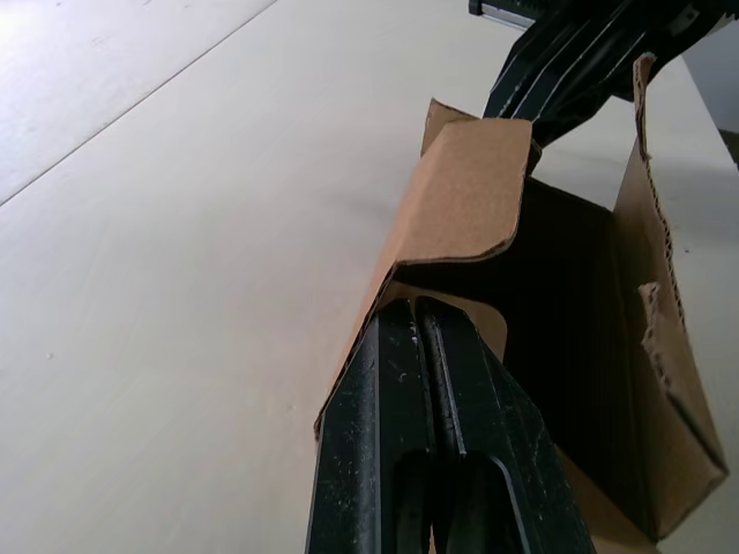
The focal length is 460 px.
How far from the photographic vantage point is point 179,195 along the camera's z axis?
0.220 m

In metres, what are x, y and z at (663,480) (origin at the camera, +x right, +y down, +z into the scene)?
(0.052, 0.037, 0.080)

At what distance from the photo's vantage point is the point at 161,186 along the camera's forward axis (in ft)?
0.733

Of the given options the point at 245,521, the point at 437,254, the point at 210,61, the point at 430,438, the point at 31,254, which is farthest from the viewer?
the point at 210,61

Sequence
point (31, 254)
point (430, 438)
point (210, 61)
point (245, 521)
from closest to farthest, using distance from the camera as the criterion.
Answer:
point (430, 438) → point (245, 521) → point (31, 254) → point (210, 61)

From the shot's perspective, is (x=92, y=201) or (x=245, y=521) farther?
(x=92, y=201)

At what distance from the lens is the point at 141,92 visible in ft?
0.907

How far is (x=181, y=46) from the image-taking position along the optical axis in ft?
1.065

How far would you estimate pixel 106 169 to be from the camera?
8.92 inches

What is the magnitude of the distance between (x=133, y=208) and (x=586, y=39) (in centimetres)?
19.4

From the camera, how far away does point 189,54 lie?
31.8 centimetres

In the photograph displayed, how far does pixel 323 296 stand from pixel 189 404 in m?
0.065

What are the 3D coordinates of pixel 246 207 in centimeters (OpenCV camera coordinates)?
(-5.9, -3.3, 21.9)

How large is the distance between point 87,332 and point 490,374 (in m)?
0.156

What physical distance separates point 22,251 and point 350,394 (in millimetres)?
190

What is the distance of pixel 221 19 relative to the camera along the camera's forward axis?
365 millimetres

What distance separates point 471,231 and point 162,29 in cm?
35.9

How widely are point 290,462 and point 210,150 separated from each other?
0.578 feet

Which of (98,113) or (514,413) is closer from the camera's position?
(514,413)

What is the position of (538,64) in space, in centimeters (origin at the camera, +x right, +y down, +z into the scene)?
(4.9, -6.1, 13.0)

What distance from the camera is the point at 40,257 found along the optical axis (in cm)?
18.7

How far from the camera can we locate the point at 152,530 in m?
0.122

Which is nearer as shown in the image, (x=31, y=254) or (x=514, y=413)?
(x=514, y=413)
